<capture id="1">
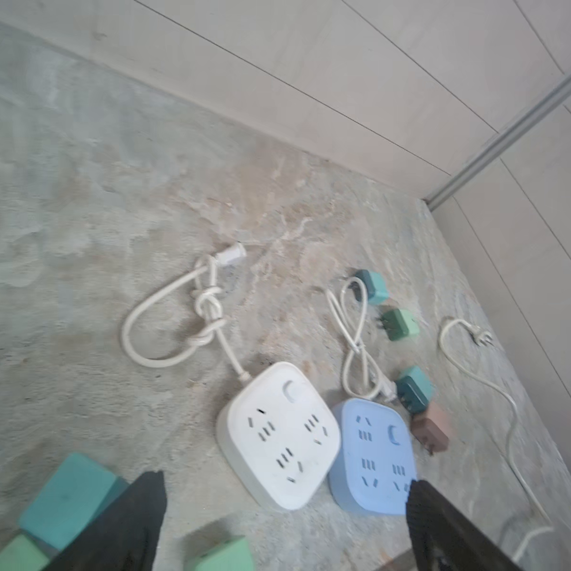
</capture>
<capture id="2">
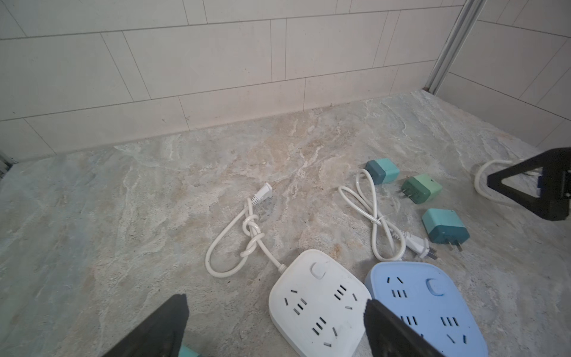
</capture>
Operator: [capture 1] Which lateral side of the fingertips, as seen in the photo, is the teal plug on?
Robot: right
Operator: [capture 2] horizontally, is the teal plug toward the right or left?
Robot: right
